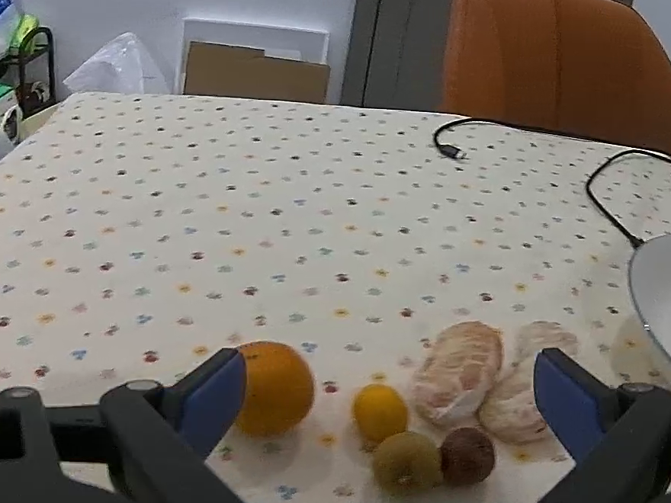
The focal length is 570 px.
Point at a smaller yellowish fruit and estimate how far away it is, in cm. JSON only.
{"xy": [380, 411], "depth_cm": 23.5}
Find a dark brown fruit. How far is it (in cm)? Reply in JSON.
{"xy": [468, 455], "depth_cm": 21.9}
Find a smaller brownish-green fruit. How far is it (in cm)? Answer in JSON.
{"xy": [405, 462], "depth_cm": 21.1}
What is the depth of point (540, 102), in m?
0.765
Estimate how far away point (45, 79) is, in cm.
162.1
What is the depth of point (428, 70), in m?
1.789
